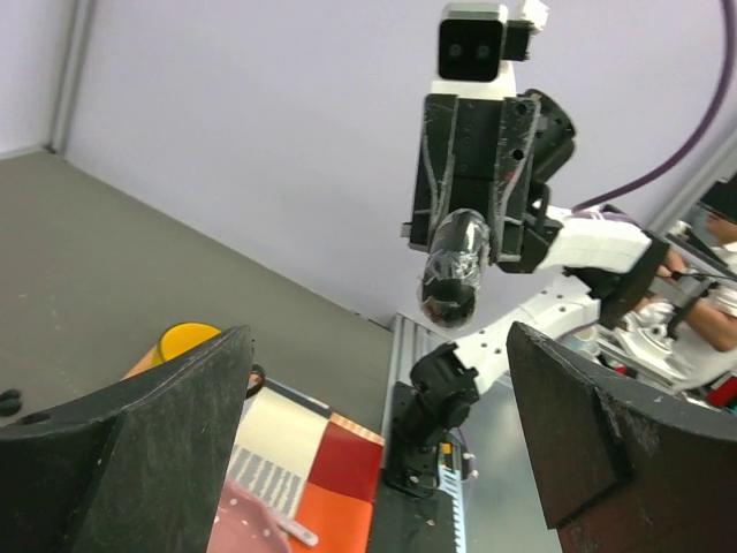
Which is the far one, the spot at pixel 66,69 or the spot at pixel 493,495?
the spot at pixel 66,69

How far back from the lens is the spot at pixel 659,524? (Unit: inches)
approximately 2.7 inches

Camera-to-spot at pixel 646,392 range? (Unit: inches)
approximately 3.6 inches

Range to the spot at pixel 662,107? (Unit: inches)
approximately 28.1 inches

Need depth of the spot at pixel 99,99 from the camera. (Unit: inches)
approximately 31.4 inches

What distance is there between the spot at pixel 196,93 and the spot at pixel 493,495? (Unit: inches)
approximately 31.7 inches

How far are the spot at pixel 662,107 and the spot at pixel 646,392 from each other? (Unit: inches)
approximately 31.5 inches

